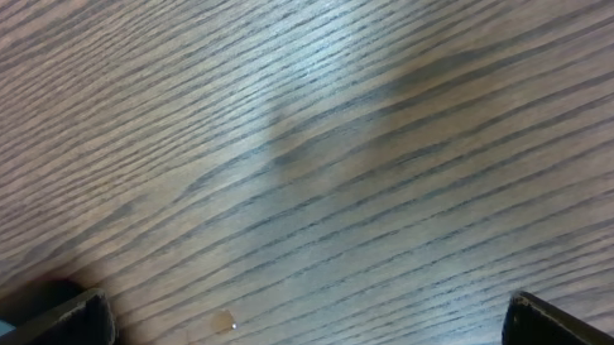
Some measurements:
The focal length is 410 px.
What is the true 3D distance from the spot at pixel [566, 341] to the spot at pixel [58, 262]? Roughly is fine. 9 in
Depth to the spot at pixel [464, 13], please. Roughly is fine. 6 in
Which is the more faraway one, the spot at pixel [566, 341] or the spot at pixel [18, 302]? the spot at pixel [18, 302]
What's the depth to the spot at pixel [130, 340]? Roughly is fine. 9 in
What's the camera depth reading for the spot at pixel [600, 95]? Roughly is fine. 6 in
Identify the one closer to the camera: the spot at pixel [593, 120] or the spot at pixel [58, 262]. the spot at pixel [593, 120]
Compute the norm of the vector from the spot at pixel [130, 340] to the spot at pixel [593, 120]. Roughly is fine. 10 in
